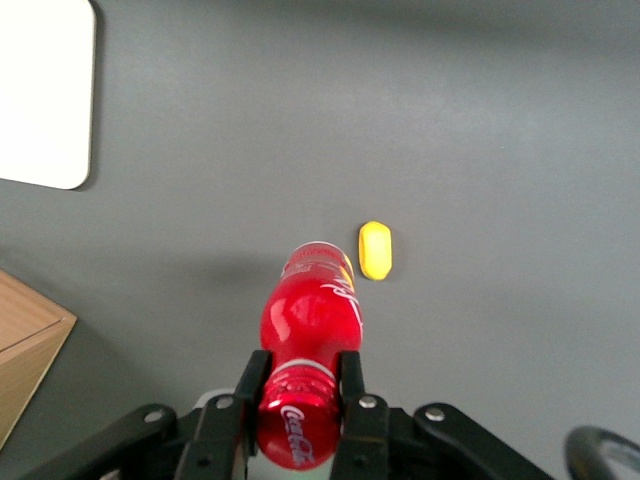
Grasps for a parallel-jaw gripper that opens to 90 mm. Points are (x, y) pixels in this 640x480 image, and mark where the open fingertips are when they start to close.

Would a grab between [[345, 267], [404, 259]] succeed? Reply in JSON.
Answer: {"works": true}

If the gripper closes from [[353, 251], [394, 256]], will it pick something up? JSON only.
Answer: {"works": true}

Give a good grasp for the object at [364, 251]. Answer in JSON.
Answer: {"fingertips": [[351, 250], [395, 248]]}

